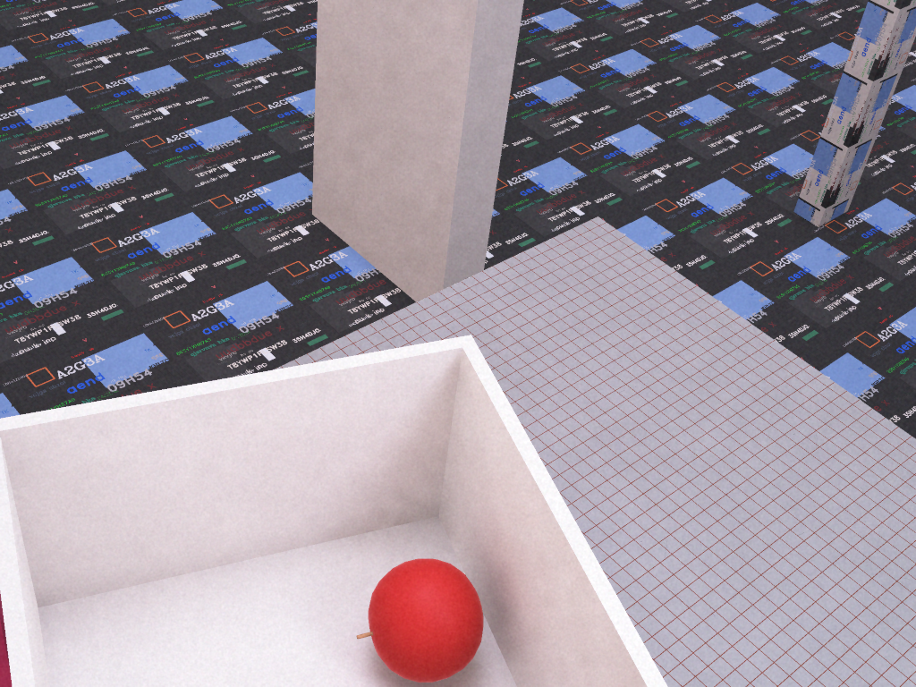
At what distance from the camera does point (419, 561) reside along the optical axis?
762 millimetres

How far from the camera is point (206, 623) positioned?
79.2 centimetres

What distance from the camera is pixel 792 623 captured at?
846 millimetres

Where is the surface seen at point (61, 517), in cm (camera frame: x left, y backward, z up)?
(24.4, -74.0, -10.7)

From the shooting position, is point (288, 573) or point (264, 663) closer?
point (264, 663)

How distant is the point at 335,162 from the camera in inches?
97.38

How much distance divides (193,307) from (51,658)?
165.1 centimetres

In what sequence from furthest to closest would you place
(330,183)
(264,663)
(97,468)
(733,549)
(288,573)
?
1. (330,183)
2. (733,549)
3. (288,573)
4. (264,663)
5. (97,468)

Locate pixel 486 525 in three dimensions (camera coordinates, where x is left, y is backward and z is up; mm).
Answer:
(-18, -784, -118)

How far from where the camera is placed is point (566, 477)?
928mm

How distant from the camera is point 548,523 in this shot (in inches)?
26.85

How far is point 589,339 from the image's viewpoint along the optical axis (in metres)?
1.051

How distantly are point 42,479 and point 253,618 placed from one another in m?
0.173

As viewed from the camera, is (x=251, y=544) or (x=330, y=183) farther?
(x=330, y=183)

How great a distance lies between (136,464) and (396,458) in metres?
0.176

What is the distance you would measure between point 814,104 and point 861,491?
2.487 meters

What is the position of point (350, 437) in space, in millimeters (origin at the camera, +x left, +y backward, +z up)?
(70, -788, -62)

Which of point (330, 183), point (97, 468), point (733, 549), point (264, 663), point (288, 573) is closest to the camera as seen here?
point (97, 468)

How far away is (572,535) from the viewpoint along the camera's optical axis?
0.663m

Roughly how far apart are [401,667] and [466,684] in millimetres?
59

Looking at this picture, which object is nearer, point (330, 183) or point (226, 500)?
point (226, 500)

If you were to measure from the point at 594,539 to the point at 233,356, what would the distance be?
149.2 cm

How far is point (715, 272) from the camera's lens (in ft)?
8.621
